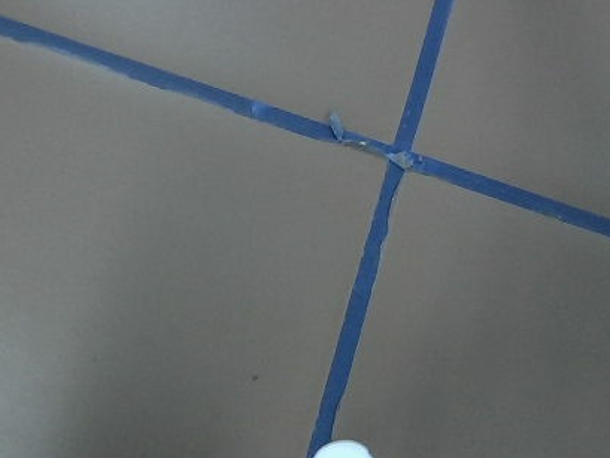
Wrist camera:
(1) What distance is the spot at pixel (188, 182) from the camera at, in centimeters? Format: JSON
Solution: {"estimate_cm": 34.2}
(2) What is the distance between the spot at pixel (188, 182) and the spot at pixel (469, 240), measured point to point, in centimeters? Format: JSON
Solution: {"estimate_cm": 14.7}
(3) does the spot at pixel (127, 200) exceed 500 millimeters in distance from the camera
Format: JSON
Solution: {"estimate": false}
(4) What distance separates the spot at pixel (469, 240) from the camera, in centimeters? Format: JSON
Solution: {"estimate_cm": 36.0}
